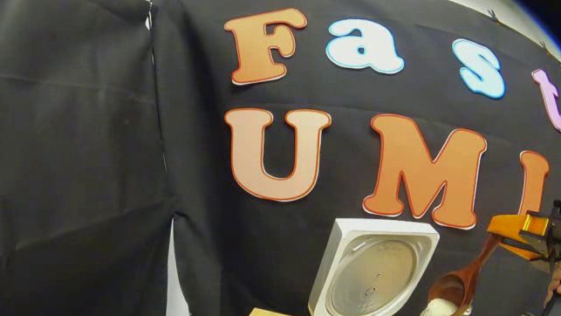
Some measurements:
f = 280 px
The spot at (147, 218) appears at a camera distance of 75.3 centimeters.
In this photo, of the spot at (20, 277) and the spot at (295, 241), the more distant one is the spot at (295, 241).
The Euclidean distance from the spot at (295, 241) to the spot at (166, 30) measures 102.8 centimeters.
The distance from the camera to the spot at (156, 164) comes out to 86.2 centimeters.
The spot at (166, 30) is farther from the camera than the spot at (324, 64) by 14.9 centimeters.
From the look of it, the spot at (310, 161) is 82.6 centimeters from the camera.
